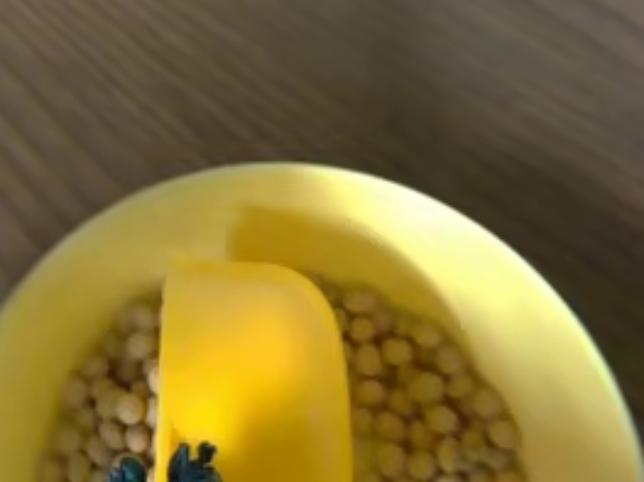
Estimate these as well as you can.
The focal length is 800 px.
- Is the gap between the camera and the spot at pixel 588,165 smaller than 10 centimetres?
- nope
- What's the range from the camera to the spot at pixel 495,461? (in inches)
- Somewhere near 6.4 inches.
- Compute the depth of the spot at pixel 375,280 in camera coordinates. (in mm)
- I'd estimate 166 millimetres.
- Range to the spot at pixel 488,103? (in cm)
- The camera is 25.4 centimetres from the spot at pixel 488,103.
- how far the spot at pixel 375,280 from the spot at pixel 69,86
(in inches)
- Roughly 6.0 inches in a straight line.
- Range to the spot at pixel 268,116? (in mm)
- Estimated at 257 millimetres.
